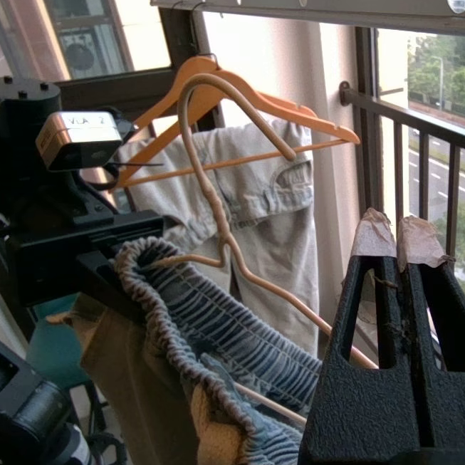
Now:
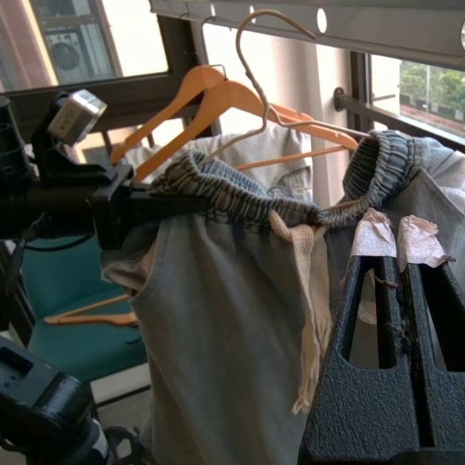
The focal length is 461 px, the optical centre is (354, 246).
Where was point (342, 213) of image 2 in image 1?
moved
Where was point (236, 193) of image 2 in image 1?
moved
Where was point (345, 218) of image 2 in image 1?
moved
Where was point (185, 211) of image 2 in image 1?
moved
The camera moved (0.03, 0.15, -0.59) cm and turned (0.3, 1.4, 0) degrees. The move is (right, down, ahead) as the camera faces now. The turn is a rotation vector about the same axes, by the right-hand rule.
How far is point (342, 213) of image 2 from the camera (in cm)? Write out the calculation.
Match in image 1: it moved, so can't triangulate
Depth ≈ 47.6 cm
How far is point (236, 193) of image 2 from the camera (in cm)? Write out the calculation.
Match in image 1: it moved, so can't triangulate
Depth ≈ 46.6 cm
